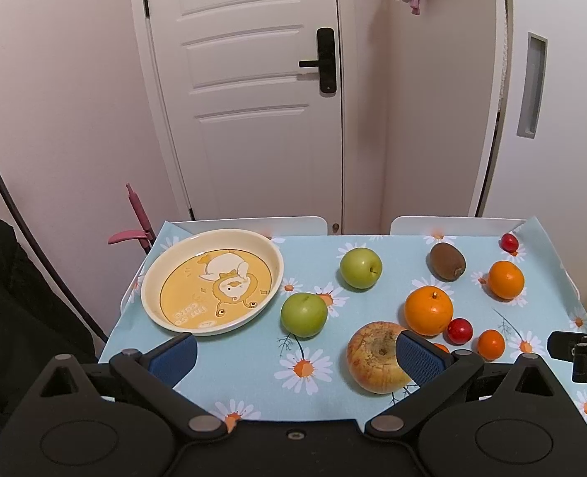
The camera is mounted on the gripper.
<question>How far is the spot at (148, 79) to the spot at (273, 185)? (in cm) Round it. Return JSON.</question>
<answer>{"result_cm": 76}</answer>
<question>I'm checking: the spot at (229, 64) further than 300 cm from the camera? Return JSON.</question>
<answer>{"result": false}</answer>
<question>Nearer to camera: the spot at (148, 79), or the spot at (530, 146)? Return JSON.</question>
<answer>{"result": "spot at (530, 146)"}</answer>
